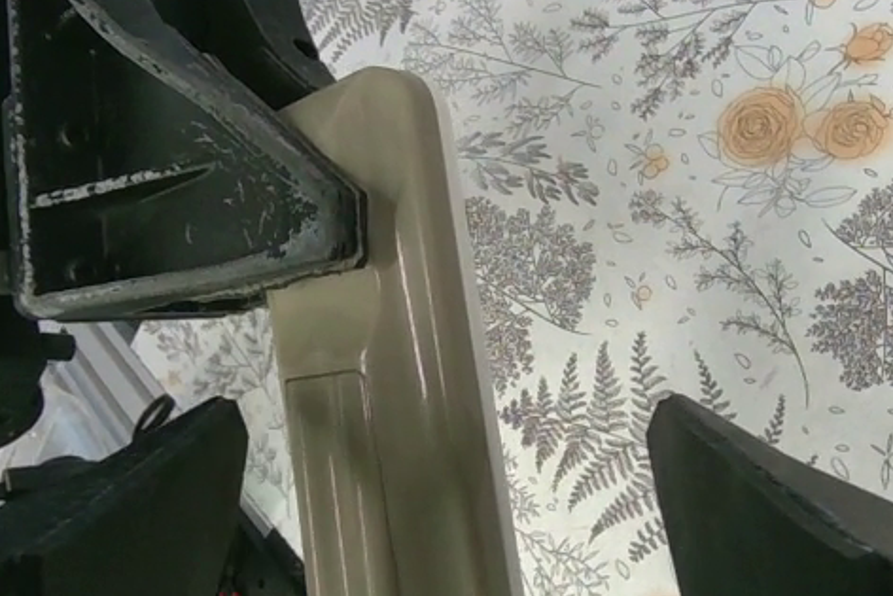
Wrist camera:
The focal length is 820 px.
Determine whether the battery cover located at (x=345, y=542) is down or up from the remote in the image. Down.
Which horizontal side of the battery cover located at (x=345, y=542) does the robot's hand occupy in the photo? Right.
